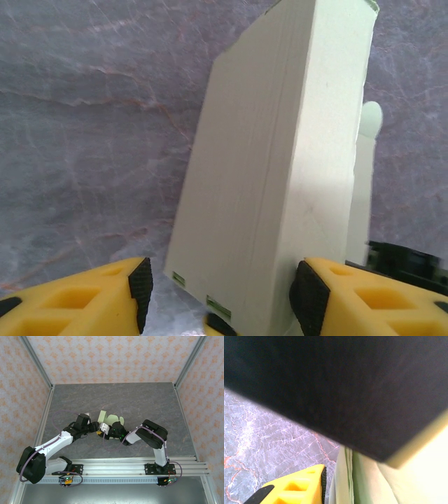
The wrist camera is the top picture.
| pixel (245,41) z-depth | 15.2cm |
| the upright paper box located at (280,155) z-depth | 10.1cm |
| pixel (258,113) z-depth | 12.1cm |
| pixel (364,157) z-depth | 26.6cm |
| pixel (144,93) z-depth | 17.4cm |
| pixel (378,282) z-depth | 7.1cm |
